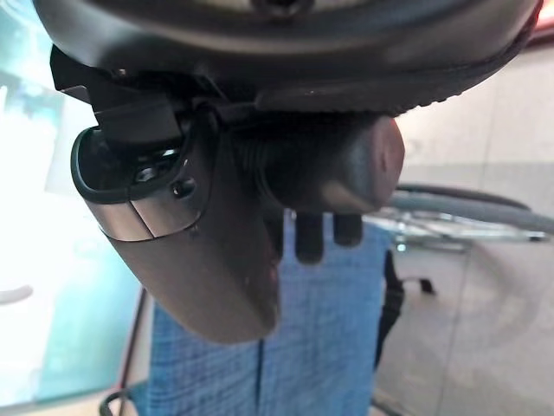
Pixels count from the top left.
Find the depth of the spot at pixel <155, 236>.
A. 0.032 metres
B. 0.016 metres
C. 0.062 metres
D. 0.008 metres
C.
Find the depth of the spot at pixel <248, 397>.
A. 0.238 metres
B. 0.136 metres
A.
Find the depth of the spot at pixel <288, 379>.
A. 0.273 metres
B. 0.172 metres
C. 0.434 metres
A.
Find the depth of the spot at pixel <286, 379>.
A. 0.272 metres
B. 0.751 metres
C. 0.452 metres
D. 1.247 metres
A.
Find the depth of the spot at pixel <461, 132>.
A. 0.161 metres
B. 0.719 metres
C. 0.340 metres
B.
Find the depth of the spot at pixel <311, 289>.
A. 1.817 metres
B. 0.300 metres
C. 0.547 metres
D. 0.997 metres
B.
